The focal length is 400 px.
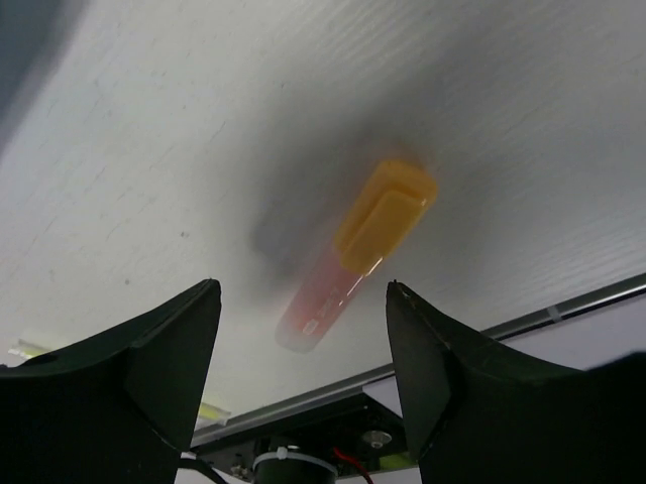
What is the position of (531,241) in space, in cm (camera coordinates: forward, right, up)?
(15.7, 8.6, 0.2)

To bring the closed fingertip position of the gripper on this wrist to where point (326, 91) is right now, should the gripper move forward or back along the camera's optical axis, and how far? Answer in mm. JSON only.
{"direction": "back", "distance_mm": 22}

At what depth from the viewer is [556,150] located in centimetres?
13.1

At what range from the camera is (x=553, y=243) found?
0.513 feet

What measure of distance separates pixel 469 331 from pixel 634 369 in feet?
0.198

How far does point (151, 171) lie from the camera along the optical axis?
15.8 cm

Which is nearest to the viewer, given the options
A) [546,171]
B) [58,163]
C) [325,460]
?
[546,171]

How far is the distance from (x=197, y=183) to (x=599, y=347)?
0.202 m

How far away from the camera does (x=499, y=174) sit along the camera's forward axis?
0.140 m

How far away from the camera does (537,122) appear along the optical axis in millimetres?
125

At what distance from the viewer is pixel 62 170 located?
163 millimetres

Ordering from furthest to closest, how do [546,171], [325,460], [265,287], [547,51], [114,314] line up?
[325,460] → [114,314] → [265,287] → [546,171] → [547,51]

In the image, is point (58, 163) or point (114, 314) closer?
point (58, 163)

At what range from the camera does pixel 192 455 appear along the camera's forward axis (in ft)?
1.185

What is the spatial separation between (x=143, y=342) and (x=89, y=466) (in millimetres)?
25

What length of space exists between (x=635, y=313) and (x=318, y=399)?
184 millimetres

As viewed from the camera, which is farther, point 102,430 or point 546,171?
point 546,171

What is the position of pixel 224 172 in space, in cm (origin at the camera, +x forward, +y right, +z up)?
(15.4, -3.5, 2.8)

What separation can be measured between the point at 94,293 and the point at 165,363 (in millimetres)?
147

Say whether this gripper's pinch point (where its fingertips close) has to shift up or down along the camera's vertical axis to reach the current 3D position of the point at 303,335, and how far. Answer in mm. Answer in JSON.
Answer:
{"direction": "down", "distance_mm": 30}

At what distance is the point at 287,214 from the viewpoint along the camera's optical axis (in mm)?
163

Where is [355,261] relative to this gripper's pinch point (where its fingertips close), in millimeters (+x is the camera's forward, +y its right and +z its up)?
(4, 21, 11)

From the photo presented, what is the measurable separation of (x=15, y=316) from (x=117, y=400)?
22.6 cm

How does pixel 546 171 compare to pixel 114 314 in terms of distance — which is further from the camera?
pixel 114 314

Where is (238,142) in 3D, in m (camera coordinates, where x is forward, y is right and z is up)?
(0.144, -0.028, 0.038)

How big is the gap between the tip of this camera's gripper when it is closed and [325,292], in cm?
3.3

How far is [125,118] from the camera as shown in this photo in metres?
0.143
